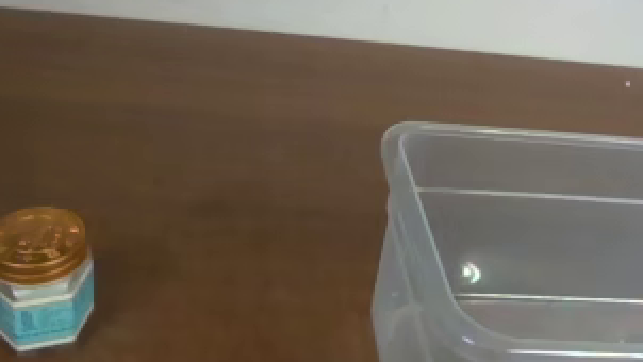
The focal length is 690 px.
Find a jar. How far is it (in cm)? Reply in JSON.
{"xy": [37, 254], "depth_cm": 27.6}
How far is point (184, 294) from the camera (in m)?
0.336
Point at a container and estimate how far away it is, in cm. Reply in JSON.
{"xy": [571, 239], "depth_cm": 35.2}
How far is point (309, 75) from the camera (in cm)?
56.7
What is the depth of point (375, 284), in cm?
34.5
